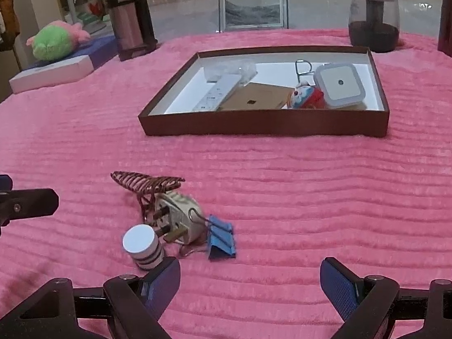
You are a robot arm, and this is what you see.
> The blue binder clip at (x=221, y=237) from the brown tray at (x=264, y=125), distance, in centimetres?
approximately 17.5 cm
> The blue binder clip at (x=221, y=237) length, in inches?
approximately 1.5 in
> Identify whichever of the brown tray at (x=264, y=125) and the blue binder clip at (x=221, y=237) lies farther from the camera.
the brown tray
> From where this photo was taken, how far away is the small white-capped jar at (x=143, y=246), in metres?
approximately 0.244 m
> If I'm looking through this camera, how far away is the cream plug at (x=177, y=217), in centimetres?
approximately 27.0 cm
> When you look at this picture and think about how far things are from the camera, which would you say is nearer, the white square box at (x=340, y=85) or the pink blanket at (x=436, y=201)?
the pink blanket
